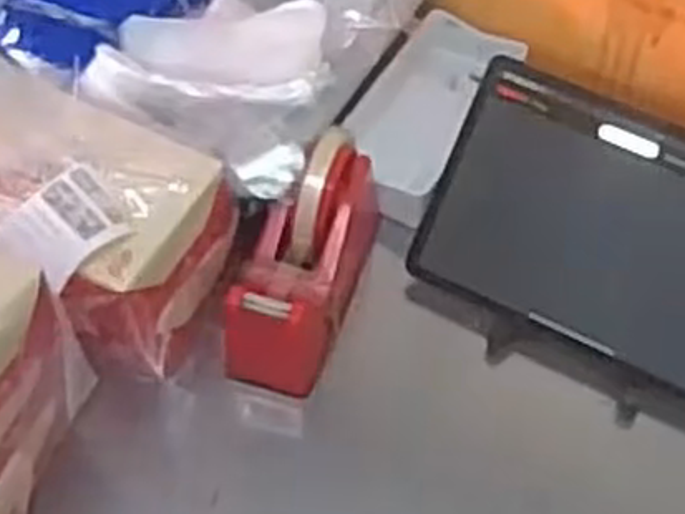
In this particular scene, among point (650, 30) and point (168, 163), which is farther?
point (650, 30)

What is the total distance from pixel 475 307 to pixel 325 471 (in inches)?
5.90

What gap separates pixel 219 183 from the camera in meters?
0.803

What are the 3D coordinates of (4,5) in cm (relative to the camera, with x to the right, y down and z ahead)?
(-23.7, -17.6, 87.4)

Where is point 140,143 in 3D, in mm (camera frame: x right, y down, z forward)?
(-125, -71, 770)

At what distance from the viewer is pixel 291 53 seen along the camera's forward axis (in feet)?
2.753

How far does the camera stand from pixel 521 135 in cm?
81.2

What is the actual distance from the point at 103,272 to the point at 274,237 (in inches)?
5.28

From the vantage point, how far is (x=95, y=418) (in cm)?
79.9

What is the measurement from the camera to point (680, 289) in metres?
0.807

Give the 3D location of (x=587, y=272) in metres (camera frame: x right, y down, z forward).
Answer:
(0.164, 0.011, 0.820)

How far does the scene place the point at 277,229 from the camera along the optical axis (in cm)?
81.8

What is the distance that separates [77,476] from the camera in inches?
30.99

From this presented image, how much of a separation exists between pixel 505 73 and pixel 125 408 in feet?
1.100

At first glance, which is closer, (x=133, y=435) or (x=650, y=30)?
(x=133, y=435)

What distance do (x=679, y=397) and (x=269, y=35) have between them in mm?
372

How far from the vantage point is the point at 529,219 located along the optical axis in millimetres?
821

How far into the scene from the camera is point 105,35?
2.896 feet

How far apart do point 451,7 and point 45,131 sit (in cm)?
33.9

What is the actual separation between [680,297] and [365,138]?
0.274m
